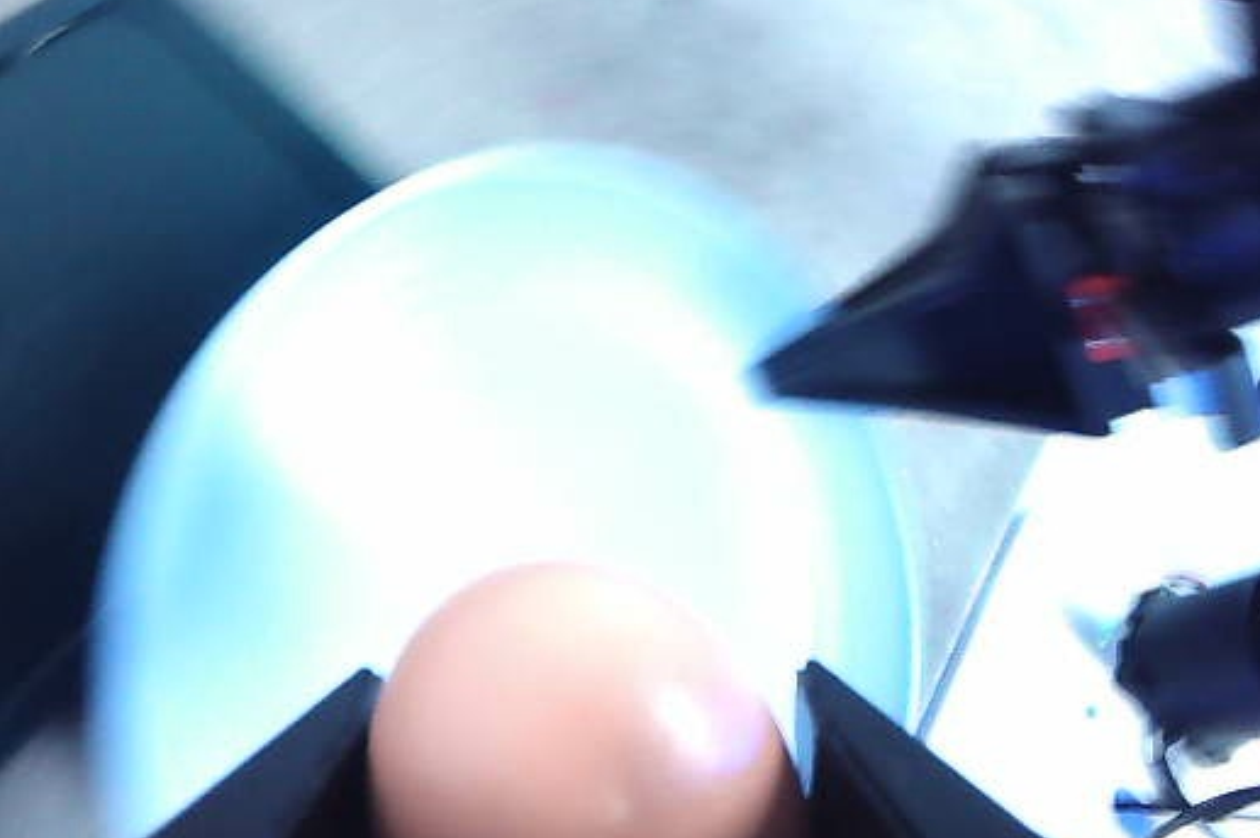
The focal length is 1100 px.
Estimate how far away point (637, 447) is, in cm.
26.1
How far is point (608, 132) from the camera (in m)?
0.45
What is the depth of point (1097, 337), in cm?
26.7
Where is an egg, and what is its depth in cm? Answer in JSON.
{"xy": [593, 817], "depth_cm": 8.5}
